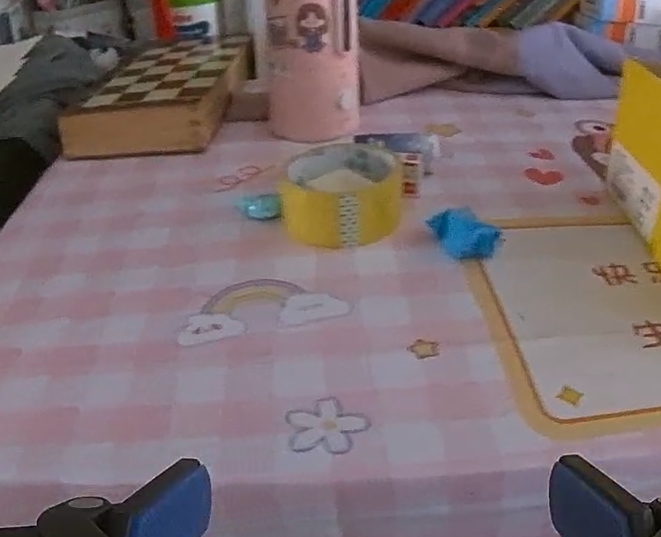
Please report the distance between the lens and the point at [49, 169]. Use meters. 0.585
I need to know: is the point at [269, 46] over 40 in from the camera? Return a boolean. false
